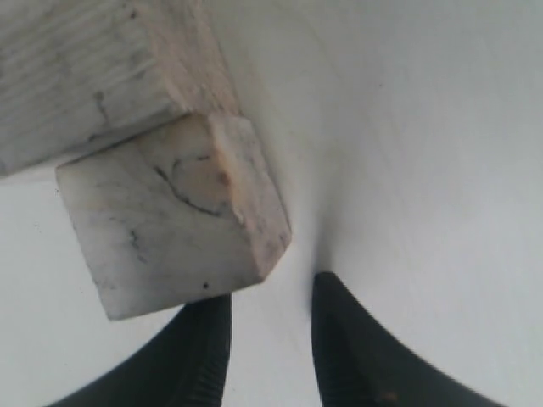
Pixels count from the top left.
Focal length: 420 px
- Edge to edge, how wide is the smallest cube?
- 4 cm
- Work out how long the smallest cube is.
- 5 cm
